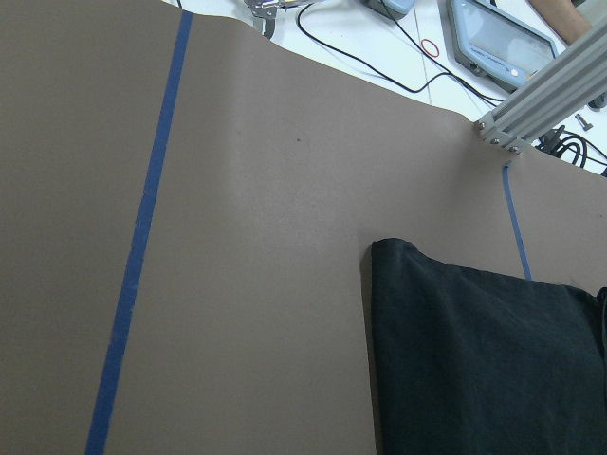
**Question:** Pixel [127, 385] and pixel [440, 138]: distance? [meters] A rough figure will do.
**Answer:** 0.41 m

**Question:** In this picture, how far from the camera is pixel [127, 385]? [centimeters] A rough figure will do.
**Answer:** It's about 27 cm away.

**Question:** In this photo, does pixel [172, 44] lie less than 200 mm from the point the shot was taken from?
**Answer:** No

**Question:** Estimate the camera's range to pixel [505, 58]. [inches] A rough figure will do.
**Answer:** 34 in from the camera.

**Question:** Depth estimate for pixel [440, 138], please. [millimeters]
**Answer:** Somewhere near 514 mm.

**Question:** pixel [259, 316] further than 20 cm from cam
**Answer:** Yes

